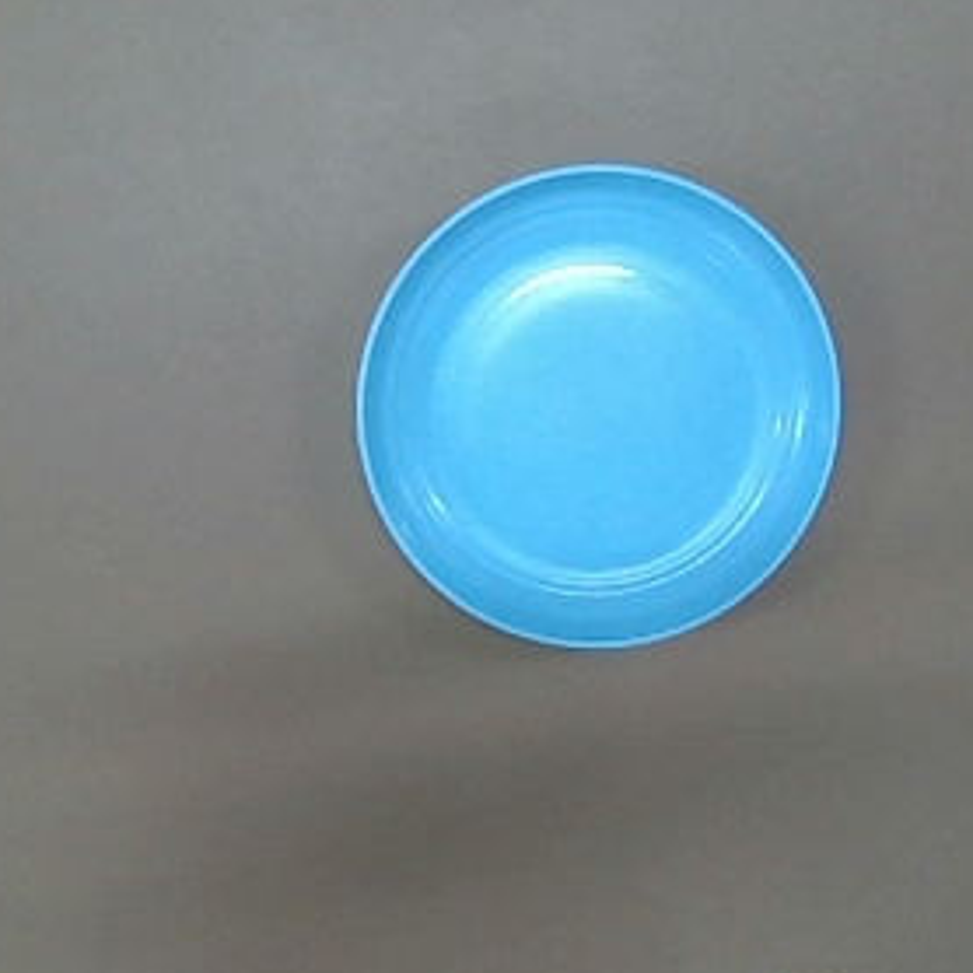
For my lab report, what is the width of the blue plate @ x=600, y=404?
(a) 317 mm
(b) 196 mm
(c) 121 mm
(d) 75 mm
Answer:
b
